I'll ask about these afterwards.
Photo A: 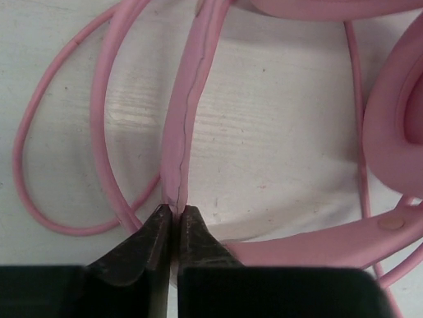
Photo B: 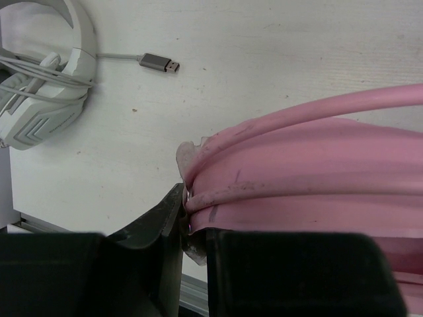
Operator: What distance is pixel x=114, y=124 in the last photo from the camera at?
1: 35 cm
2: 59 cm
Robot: 1
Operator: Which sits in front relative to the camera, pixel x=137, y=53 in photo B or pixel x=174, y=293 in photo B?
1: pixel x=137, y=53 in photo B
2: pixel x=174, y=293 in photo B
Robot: 2
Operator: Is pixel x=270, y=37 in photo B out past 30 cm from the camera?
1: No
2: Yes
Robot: 1
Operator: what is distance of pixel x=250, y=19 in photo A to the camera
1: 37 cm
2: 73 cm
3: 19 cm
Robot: 3
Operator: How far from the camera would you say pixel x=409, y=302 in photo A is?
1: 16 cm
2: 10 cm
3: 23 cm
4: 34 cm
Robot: 3
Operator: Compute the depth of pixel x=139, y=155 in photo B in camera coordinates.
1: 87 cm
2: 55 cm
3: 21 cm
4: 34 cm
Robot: 4
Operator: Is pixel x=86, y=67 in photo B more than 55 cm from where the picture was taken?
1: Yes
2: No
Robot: 2
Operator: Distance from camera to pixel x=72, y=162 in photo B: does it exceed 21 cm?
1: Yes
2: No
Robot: 1
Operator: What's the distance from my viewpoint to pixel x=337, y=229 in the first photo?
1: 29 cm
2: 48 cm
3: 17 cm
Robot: 3
